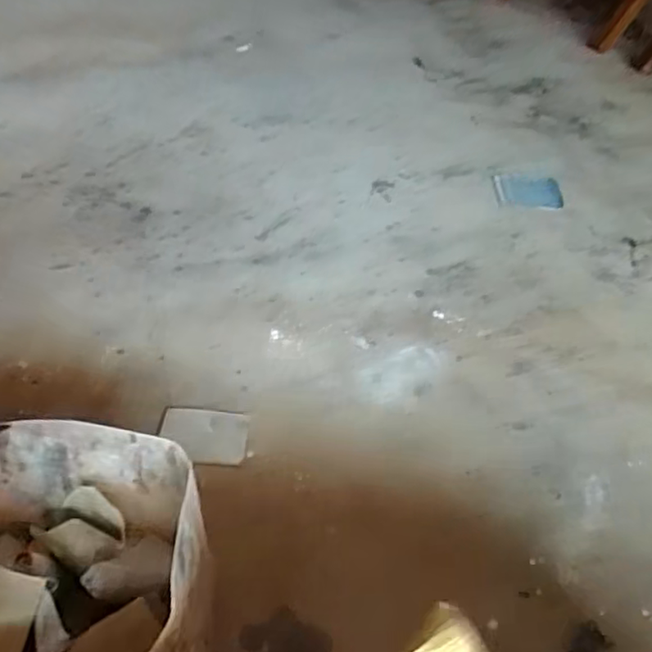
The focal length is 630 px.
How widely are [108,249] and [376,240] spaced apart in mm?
429

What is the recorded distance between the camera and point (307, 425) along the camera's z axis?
2.435ft

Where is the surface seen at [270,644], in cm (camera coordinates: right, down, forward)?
(-5.0, 28.7, 56.6)

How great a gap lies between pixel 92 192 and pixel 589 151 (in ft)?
3.32

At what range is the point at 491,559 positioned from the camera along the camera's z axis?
24.77 inches

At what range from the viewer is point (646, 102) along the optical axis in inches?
58.46

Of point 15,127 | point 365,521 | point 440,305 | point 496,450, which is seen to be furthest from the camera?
point 15,127

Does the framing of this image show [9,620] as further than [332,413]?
No

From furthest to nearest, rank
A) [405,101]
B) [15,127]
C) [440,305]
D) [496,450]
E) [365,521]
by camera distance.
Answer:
[405,101] > [15,127] > [440,305] > [496,450] > [365,521]

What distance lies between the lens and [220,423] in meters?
0.74

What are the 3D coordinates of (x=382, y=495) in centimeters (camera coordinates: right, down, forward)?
(6.1, 18.5, 68.6)

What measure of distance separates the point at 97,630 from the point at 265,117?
1136mm

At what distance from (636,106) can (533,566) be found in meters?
1.23

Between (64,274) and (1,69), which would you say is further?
(1,69)

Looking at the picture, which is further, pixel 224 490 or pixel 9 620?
pixel 224 490

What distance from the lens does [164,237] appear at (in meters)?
0.99

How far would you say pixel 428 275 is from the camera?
0.98 meters

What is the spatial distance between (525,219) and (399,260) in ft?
0.86

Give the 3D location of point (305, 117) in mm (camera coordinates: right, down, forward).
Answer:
(-44, -439, 1321)

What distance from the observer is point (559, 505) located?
0.69m

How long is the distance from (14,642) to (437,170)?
41.20 inches

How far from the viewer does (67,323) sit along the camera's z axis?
86.5 cm

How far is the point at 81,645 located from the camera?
0.45m
